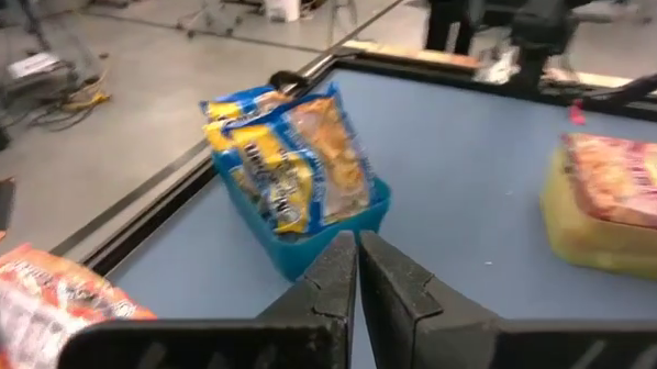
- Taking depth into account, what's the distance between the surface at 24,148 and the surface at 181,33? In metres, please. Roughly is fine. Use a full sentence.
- The 3D distance between the surface at 24,148 and the surface at 181,33 comes to 2.1 m.
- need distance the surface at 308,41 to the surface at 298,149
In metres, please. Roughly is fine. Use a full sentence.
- The segment joining the surface at 308,41 and the surface at 298,149 has a length of 3.4 m.
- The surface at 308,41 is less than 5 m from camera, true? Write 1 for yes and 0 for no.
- 1
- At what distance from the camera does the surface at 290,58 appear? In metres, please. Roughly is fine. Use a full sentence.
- The surface at 290,58 lies at roughly 3.1 m from the camera.
